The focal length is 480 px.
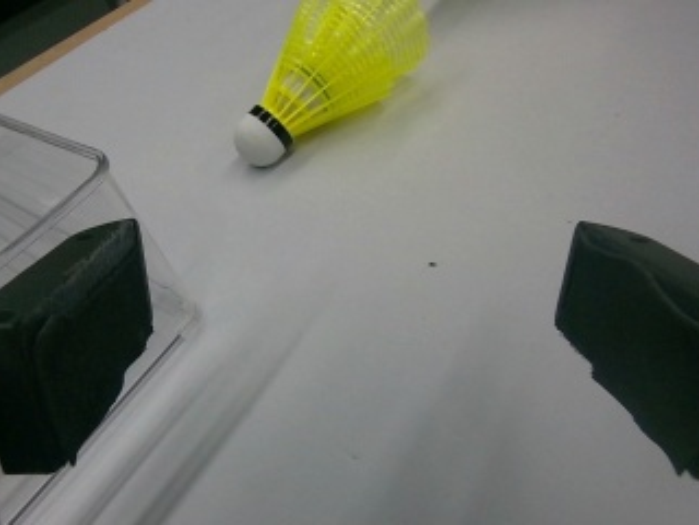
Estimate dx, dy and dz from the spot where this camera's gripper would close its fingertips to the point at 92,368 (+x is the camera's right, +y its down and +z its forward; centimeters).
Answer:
(-4.3, 1.5, -4.0)

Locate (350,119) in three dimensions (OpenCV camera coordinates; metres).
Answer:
(0.000, -0.079, 0.263)

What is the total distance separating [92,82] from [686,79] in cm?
38.3

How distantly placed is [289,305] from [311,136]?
0.111m

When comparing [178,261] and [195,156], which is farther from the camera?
[195,156]

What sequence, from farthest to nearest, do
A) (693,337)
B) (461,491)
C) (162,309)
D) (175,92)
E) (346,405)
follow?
(175,92) → (162,309) → (346,405) → (461,491) → (693,337)

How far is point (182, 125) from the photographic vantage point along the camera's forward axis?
0.288 m

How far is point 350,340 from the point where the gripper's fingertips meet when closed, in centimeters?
6.6

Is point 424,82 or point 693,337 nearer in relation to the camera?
point 693,337

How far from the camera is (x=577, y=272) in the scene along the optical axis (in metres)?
0.089

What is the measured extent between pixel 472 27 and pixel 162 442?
29.5 cm

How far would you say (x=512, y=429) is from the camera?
14.4cm

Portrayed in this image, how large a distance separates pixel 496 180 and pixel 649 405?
150mm

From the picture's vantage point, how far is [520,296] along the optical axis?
0.173m

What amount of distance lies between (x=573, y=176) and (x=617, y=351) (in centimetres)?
14.5

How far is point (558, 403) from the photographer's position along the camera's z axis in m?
0.147

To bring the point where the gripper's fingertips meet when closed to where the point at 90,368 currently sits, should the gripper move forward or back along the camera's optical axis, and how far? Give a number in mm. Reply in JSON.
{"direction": "back", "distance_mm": 41}

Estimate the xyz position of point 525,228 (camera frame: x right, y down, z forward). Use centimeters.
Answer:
(7.0, -1.4, 19.3)

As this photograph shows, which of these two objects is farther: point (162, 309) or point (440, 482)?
point (162, 309)

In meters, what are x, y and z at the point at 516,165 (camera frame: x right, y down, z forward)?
(0.075, -0.044, 0.217)

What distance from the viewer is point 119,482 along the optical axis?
15.1 centimetres

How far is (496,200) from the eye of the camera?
0.675 ft

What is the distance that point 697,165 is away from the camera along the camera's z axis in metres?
0.201

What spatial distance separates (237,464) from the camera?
15.0 cm

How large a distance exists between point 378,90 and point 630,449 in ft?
0.638

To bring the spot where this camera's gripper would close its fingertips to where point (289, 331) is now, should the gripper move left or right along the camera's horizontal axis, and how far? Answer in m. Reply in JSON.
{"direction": "left", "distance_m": 0.026}

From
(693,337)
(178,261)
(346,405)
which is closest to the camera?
(693,337)
